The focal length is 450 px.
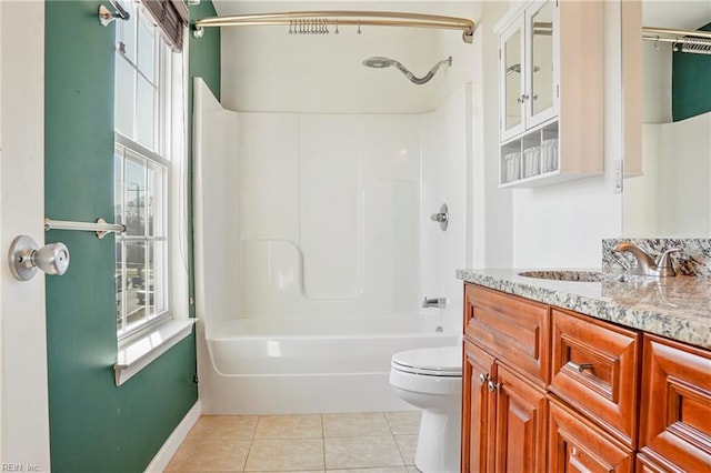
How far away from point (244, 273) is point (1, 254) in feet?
8.62

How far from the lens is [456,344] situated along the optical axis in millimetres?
2654

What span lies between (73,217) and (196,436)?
4.96 ft

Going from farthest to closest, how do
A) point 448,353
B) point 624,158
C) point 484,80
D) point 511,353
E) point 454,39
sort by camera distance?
point 454,39, point 484,80, point 448,353, point 624,158, point 511,353

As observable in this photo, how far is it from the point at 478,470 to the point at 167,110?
2122 mm

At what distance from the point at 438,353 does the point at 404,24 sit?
1.79m

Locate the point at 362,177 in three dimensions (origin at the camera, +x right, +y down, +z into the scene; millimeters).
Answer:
(56, -464, 3512)

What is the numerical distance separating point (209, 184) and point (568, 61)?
205 centimetres

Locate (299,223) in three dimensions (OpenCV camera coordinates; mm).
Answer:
(-433, -99, 3469)

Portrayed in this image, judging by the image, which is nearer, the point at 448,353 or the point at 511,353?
the point at 511,353

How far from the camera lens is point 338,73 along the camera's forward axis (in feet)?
11.4

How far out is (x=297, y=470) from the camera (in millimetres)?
1992

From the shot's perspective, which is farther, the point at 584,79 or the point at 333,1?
the point at 333,1

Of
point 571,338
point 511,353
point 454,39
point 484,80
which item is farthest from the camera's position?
point 454,39

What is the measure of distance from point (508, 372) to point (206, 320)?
6.30 feet

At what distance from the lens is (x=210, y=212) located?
280 cm

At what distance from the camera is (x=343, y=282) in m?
3.49

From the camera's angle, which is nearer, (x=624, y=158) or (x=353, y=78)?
(x=624, y=158)

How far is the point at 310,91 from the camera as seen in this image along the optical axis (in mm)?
3461

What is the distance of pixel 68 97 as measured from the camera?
1.23 metres

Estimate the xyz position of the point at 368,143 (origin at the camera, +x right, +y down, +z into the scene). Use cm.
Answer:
(10, -72, 351)

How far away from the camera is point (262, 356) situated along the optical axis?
2.62 meters

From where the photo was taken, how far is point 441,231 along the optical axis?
3172mm
